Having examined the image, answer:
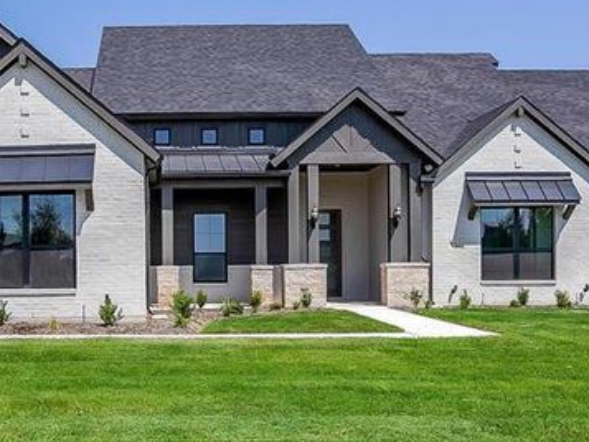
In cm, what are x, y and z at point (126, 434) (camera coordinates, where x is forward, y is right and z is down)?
(711, -149, 189)

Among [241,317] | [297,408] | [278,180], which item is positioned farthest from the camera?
[278,180]

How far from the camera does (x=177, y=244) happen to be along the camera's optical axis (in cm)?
2422

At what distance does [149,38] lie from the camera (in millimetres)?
28894

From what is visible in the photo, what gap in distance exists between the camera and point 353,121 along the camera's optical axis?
22.8 meters

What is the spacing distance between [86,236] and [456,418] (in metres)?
13.0

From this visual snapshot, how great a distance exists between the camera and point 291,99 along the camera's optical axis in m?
25.3

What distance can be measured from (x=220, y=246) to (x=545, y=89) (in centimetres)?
1444

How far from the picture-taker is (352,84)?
26.5 meters

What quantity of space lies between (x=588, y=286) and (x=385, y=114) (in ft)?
27.2

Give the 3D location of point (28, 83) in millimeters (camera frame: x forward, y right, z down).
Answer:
(19470, -6373, -3297)

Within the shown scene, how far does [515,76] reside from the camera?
3223 cm

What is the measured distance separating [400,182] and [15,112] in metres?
10.4

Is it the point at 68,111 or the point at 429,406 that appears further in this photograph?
the point at 68,111

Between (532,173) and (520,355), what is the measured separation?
42.4 feet

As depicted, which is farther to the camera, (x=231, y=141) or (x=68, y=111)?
(x=231, y=141)

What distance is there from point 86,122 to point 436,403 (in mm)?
13130

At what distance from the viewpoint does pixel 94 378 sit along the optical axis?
34.5 ft

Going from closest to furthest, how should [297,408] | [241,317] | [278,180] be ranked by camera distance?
[297,408]
[241,317]
[278,180]

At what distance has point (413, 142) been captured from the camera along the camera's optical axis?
22852 mm

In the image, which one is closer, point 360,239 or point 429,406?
point 429,406

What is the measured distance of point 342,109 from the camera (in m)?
22.6

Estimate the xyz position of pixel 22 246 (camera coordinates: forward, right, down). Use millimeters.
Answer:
(19264, -6530, 609)
